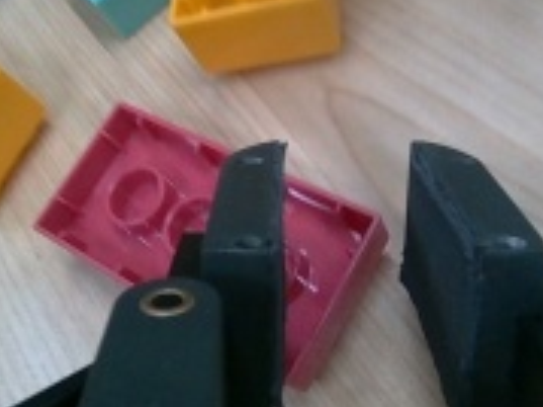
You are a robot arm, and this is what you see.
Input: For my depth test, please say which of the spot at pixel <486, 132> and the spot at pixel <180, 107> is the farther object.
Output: the spot at pixel <180, 107>
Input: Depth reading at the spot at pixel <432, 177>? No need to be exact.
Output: 88 mm
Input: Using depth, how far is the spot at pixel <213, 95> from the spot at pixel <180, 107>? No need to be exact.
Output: 8 mm
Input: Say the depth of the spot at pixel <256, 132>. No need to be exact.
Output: 143 mm
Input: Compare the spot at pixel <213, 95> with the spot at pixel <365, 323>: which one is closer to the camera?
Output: the spot at pixel <365, 323>
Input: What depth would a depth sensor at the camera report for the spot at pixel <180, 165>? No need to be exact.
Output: 136 mm
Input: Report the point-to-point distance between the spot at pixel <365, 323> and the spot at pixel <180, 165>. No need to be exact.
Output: 49 mm
